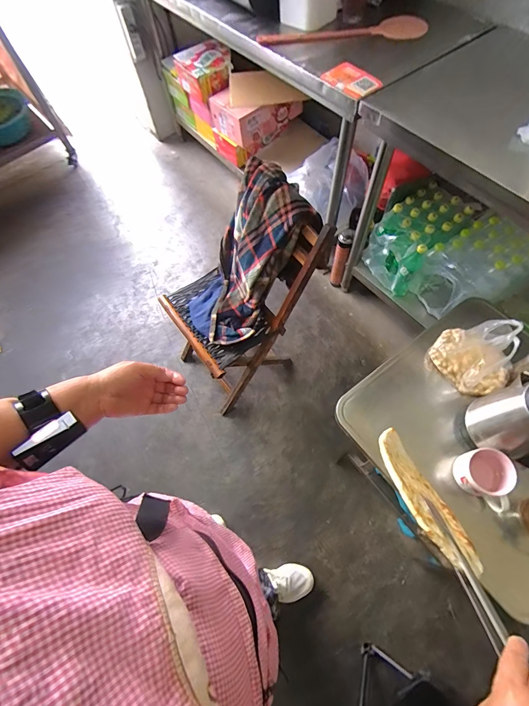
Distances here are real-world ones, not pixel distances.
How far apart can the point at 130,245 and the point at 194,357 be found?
30.14 inches

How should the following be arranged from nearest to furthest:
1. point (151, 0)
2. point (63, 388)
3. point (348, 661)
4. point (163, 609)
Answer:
point (163, 609) < point (63, 388) < point (348, 661) < point (151, 0)

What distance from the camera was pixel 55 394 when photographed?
0.40 metres

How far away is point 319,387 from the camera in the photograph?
4.635 feet

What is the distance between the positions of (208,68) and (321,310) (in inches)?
50.84

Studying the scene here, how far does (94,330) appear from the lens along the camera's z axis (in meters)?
1.55

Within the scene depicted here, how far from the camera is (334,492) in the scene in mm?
1202

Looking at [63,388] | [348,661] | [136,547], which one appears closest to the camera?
[136,547]

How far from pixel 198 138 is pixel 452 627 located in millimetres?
2507

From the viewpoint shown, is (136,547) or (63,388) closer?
(136,547)

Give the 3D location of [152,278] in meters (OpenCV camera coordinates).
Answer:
(-0.566, -0.374, 1.671)

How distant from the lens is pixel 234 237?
102.2 cm

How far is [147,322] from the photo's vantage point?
155.5 cm

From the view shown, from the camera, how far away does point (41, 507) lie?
22.5cm

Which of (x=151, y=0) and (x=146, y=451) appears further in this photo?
(x=151, y=0)

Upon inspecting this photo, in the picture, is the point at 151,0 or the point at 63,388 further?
the point at 151,0

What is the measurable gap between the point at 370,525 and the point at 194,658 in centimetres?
110.0

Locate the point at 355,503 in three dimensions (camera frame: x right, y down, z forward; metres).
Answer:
(0.328, 0.546, 1.177)

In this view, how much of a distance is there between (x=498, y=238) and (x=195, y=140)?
175.7 cm

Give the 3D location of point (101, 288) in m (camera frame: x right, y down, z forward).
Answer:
(-0.813, -0.322, 1.641)

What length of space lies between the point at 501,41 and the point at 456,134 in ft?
0.81

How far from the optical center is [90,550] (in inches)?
8.84

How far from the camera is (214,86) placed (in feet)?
5.40
